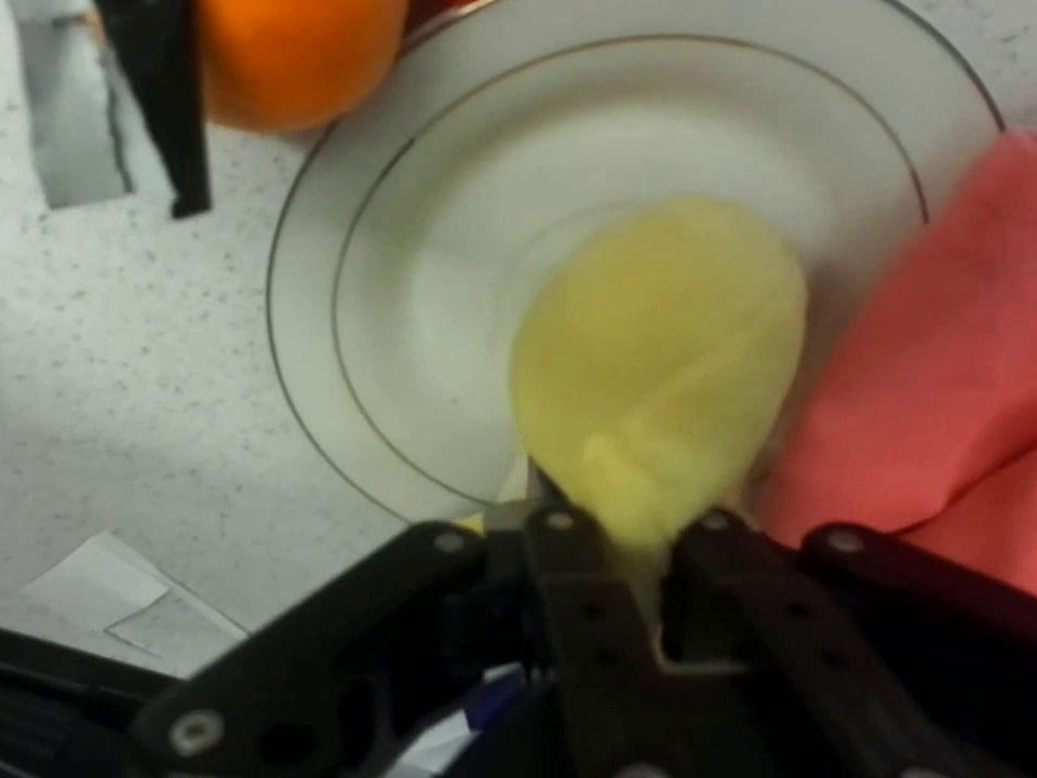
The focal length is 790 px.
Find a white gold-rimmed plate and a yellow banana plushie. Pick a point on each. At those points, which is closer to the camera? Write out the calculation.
White gold-rimmed plate: at (433, 324), depth ≈ 18.8 cm
Yellow banana plushie: at (660, 346), depth ≈ 13.1 cm
Comparison: 13.1 < 18.8
Answer: yellow banana plushie
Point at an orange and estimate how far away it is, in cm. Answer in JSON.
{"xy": [298, 55], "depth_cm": 10.7}
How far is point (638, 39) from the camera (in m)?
0.135
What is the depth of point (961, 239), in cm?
14.4
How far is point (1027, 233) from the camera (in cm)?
13.7
